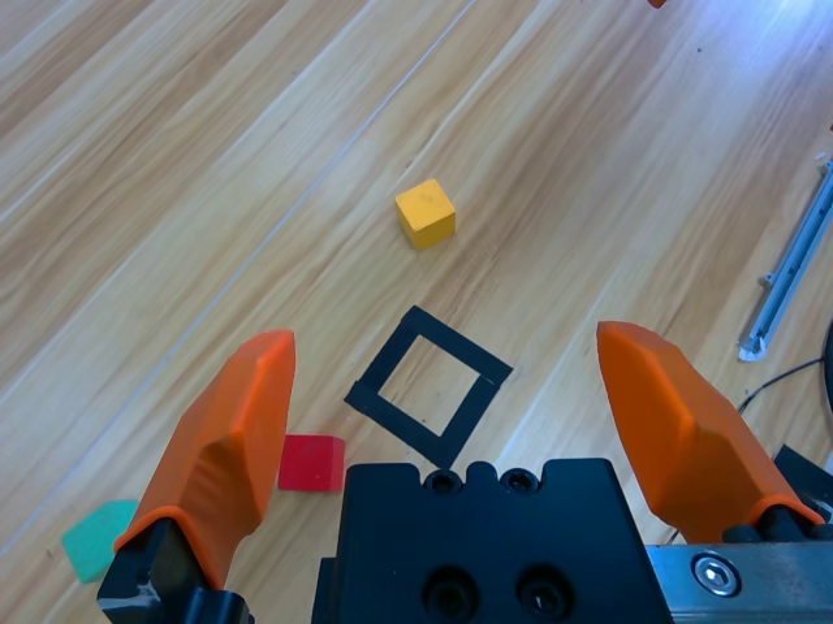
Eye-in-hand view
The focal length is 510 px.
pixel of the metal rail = (789, 268)
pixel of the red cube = (313, 466)
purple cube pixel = no purple cube visible
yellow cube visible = yes
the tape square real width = 4.0 inches
